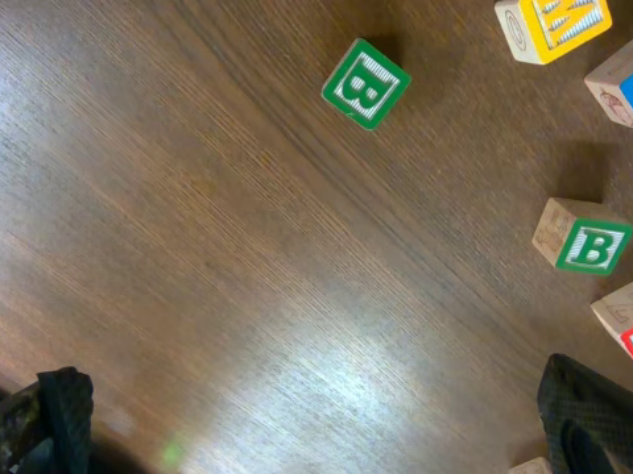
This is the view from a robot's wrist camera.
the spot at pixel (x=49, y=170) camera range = 10 in
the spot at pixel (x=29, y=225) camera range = 11 in
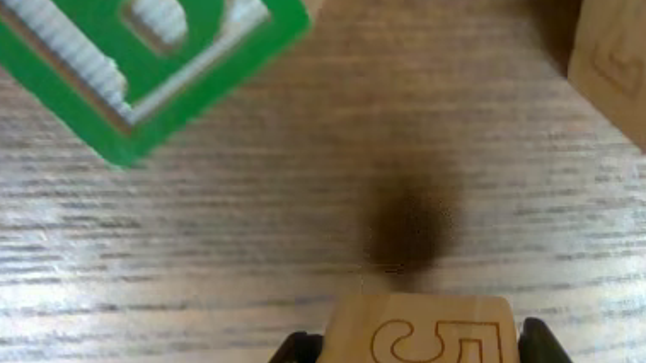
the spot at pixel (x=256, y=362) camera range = 5 in
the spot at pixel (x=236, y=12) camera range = 2 in
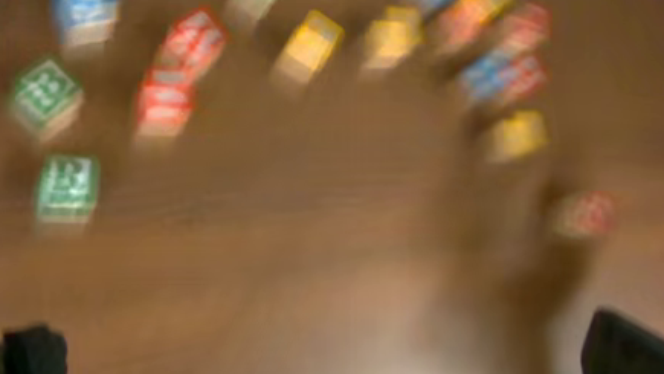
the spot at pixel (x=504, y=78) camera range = 18 in
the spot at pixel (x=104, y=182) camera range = 13 in
